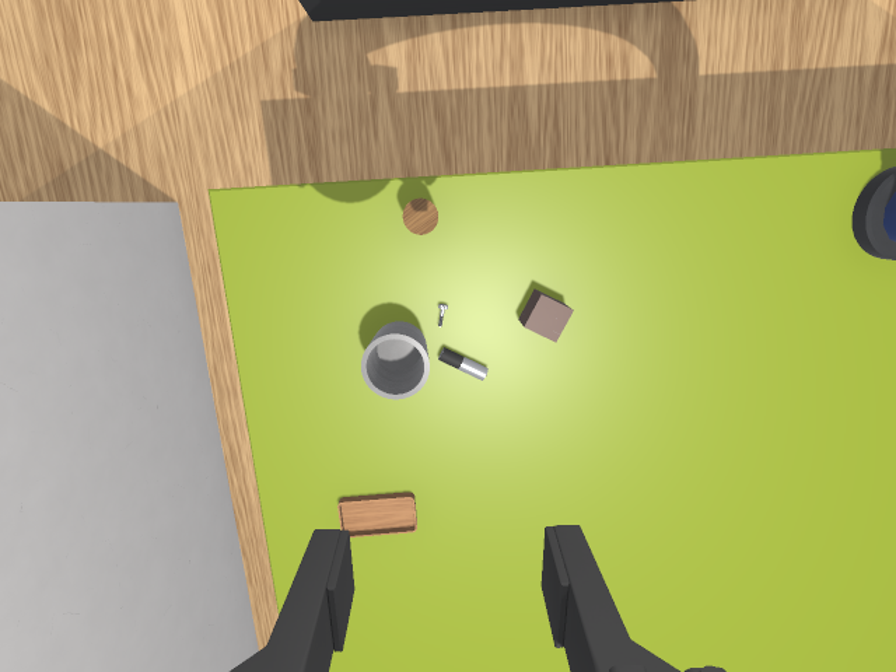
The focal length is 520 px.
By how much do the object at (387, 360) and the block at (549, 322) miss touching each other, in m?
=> 0.09 metres
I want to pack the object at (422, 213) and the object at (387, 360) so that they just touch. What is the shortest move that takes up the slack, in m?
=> 0.09 metres
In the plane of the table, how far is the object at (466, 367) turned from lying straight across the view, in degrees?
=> 27°
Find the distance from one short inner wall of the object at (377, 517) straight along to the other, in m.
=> 0.08 metres
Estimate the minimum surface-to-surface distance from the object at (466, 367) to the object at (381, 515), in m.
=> 0.15 metres
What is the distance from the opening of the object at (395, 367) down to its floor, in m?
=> 0.06 metres
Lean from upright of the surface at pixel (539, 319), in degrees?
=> 89°
